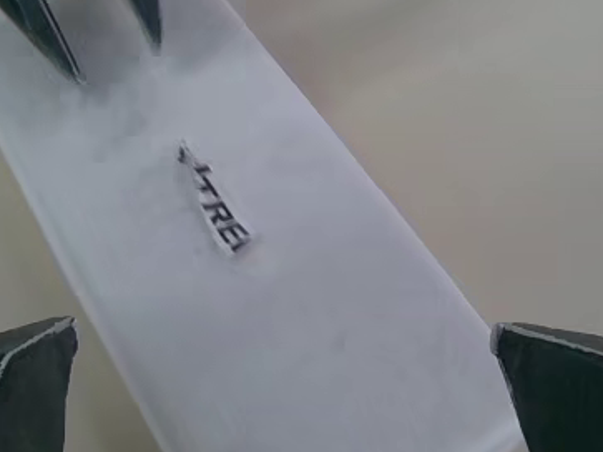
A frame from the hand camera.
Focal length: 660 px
Question: Not the pixel distance, the real one: how far is pixel <291, 422> from pixel <439, 278>?
[A] 5.8 centimetres [B] 8.6 centimetres [C] 12.6 centimetres [D] 4.0 centimetres
Answer: A

Question: How far back from the lens is pixel <200, 444>?
[A] 1.9 centimetres [B] 16.8 centimetres [C] 4.0 centimetres [D] 8.2 centimetres
Answer: B

Question: Depth estimate for pixel <215, 424>, please.
[A] 17.0 centimetres [B] 11.6 centimetres
Answer: A

Question: So how far away from us is pixel <195, 376> in this picture?
[A] 34.9 centimetres [B] 139.2 centimetres [C] 17.5 centimetres [D] 69.7 centimetres
Answer: C

Question: From the camera, how far is pixel <291, 422>?
[A] 17.1 centimetres [B] 49.8 centimetres [C] 29.2 centimetres [D] 10.0 centimetres
Answer: A

